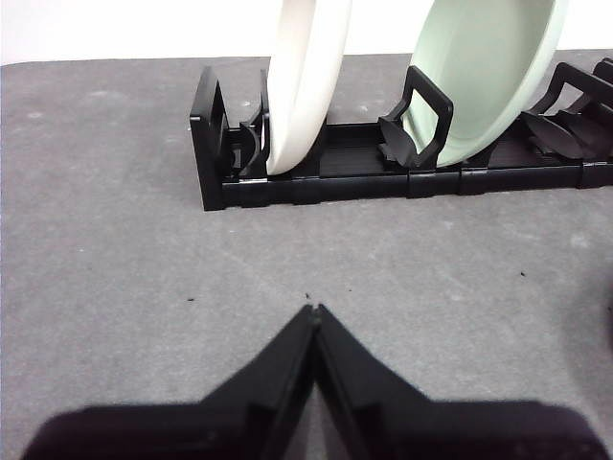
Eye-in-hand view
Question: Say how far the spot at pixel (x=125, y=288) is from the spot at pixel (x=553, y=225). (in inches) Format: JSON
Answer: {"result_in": 12.4}

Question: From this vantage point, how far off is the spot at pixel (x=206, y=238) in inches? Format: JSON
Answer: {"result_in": 12.6}

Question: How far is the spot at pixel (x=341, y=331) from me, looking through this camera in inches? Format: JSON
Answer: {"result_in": 4.3}

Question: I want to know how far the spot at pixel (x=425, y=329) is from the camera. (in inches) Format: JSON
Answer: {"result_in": 10.1}

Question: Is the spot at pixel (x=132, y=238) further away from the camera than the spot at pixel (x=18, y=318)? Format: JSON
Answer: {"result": true}

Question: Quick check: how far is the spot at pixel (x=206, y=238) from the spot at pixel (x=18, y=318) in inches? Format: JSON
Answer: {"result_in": 4.8}

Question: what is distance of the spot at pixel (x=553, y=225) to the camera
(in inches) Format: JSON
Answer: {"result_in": 13.4}

